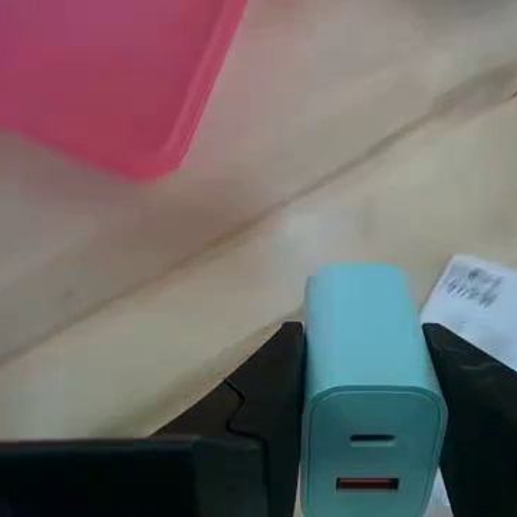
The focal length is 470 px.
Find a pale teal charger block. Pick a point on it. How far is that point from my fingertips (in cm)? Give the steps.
Where the fingertips would meet: pixel (364, 344), depth ~ 11.0 cm
Pale teal charger block: pixel (364, 352), depth ~ 8.4 cm
Forward = object depth - fingertip depth = 8.4 - 11.0 = -2.6 cm
Right of the fingertips ~ -0.2 cm
Down from the fingertips ~ -0.3 cm
Distance = sqrt(forward**2 + right**2 + down**2) = sqrt((-2.6)**2 + (-0.2)**2 + (-0.3)**2) = 2.6 cm
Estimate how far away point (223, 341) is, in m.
0.256
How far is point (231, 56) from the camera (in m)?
0.236
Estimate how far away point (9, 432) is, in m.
0.227
